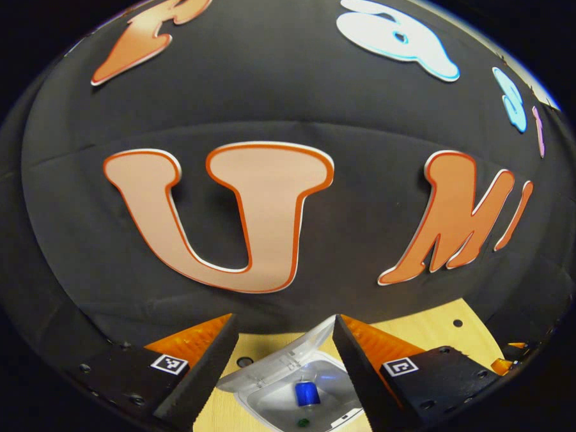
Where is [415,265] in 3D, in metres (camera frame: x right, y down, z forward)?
(0.267, 0.115, 0.356)

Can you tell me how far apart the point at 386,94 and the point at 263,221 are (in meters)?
0.253

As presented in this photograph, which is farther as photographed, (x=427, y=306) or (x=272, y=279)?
(x=427, y=306)

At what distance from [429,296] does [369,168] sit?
587 mm

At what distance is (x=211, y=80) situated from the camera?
0.605ft

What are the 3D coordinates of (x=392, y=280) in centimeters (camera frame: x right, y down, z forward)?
(22.3, 15.3, 37.6)

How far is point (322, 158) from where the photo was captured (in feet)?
0.676

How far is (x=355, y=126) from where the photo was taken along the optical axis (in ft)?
0.713

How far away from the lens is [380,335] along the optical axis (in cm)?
9.8

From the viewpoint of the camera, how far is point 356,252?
319 millimetres

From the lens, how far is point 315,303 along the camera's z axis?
40.6 cm

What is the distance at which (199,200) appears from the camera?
0.852 feet

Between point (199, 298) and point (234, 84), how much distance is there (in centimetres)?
44.8

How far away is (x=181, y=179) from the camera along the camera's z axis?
241 mm

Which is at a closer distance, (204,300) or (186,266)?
(186,266)

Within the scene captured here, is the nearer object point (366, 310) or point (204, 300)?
point (204, 300)

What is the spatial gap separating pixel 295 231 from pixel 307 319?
1.117ft

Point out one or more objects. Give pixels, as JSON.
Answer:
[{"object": "pop can", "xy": [307, 393]}]
